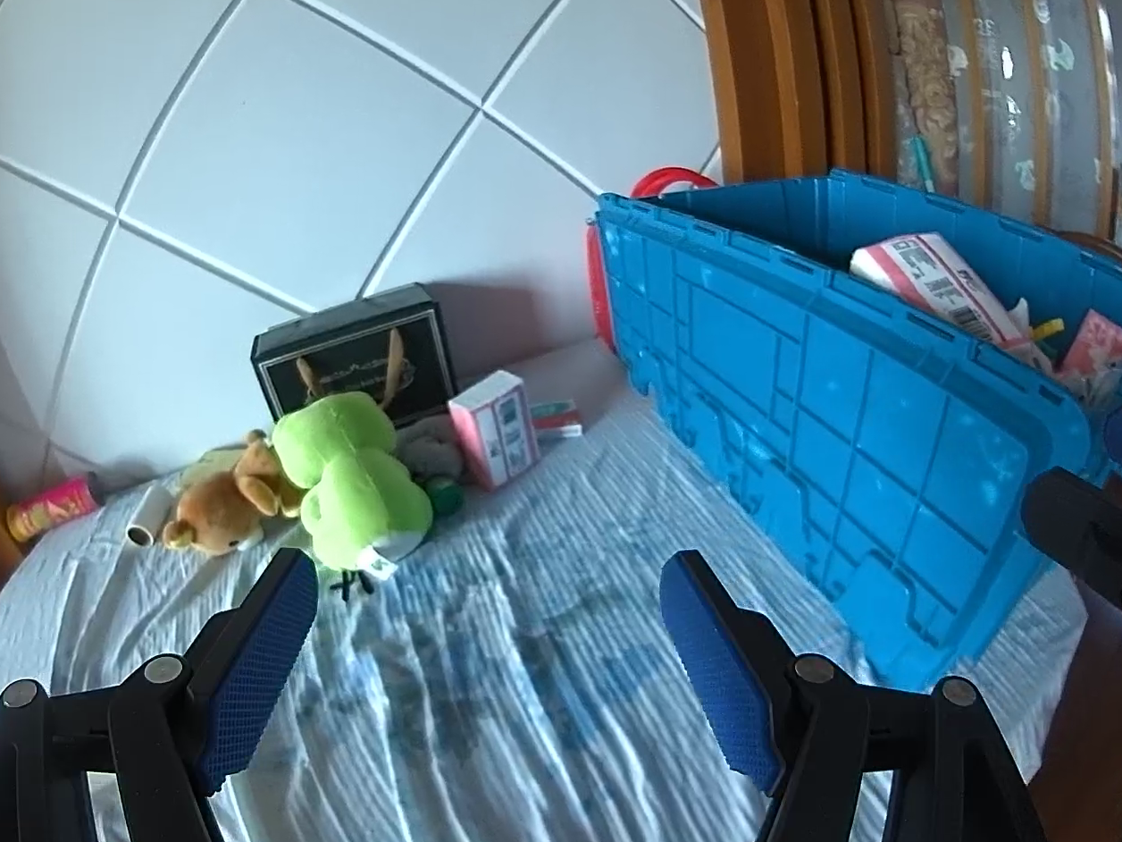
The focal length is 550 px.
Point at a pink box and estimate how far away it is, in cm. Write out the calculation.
Position in the image: (496, 427)
Edges: (481, 381), (512, 479)
Span in the image = sqrt((512 - 481)^2 + (479 - 381)^2) = 103 px
Real span: about 12.6 cm
Distance = focal length * real span / span in the image = 550 * 12.6 / 103 = 67.3 cm
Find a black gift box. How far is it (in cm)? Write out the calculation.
Position in the image: (358, 355)
Edges: (263, 395), (448, 344)
Span in the image = sqrt((448 - 263)^2 + (395 - 344)^2) = 192 px
Real span: about 27.8 cm
Distance = focal length * real span / span in the image = 550 * 27.8 / 192 = 79.6 cm
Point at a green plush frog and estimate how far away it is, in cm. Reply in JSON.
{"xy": [348, 485], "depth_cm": 55.1}
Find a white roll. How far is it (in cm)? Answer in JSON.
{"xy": [146, 519], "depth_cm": 67.1}
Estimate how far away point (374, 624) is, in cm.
51.2
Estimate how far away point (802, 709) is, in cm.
6.6
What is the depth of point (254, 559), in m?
0.621
